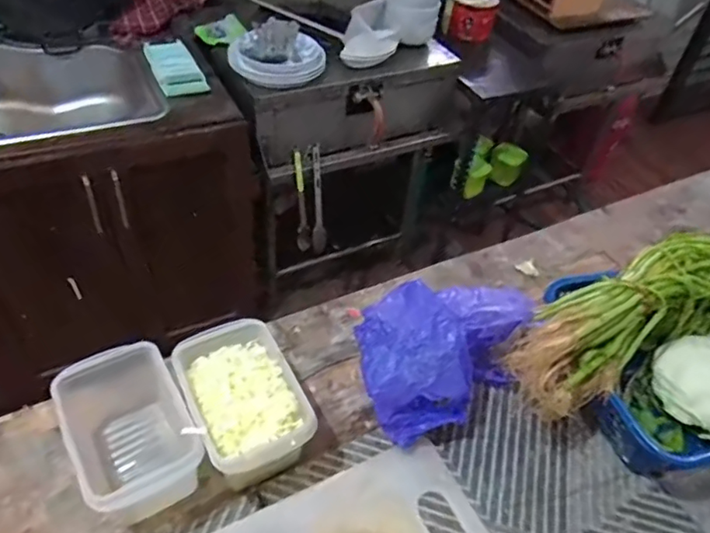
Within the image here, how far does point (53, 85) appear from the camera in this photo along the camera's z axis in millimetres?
1450

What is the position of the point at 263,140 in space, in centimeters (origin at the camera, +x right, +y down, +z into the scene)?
(-21.5, -29.8, 133.4)

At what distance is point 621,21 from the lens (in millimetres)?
1693

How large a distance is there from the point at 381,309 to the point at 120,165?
0.780 m

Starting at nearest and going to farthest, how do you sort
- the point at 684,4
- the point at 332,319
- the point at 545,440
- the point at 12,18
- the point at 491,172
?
the point at 545,440 < the point at 332,319 < the point at 12,18 < the point at 491,172 < the point at 684,4

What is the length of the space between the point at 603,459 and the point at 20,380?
1.350 metres

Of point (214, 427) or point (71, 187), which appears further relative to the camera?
point (71, 187)

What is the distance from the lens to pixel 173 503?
58.6 centimetres

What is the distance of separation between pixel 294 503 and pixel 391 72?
117.5 centimetres

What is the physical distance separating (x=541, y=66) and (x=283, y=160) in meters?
0.984

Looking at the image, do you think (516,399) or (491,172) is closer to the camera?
(516,399)

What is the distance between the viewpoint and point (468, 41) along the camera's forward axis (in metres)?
1.594

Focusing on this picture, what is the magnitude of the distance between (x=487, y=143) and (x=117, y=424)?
134.2cm

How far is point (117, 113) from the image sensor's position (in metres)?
1.504

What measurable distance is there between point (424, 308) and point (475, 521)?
0.744 ft

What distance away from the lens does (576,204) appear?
2.341 metres

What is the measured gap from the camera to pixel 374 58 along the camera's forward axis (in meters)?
1.376

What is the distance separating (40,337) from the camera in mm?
1383

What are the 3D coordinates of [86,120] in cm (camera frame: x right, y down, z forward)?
(-71.6, -38.9, 151.5)

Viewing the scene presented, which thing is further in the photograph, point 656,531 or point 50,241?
point 50,241

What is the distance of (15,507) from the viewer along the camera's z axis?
575 millimetres

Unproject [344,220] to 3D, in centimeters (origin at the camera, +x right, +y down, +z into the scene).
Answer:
(-3.5, -15.8, 192.6)

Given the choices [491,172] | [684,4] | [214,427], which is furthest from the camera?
[684,4]
